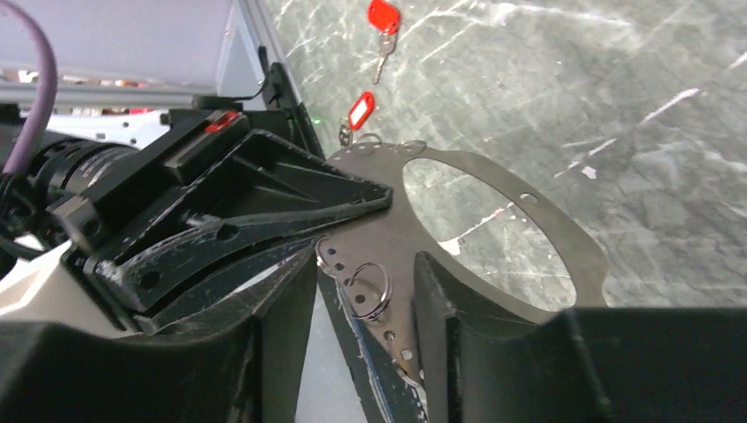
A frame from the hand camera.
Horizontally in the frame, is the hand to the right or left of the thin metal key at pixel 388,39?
left
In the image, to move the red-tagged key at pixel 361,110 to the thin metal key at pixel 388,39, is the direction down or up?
up
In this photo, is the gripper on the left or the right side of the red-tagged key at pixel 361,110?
right
